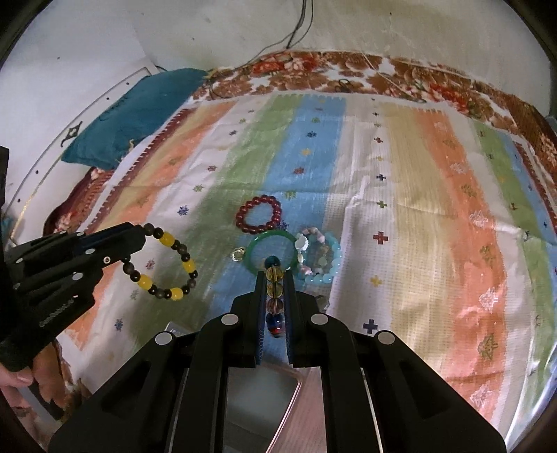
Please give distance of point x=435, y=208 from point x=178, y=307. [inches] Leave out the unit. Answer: 15.8
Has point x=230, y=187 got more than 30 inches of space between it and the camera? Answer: no
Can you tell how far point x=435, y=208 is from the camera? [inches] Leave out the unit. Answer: 10.3
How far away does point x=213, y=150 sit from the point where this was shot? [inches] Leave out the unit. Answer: 17.9
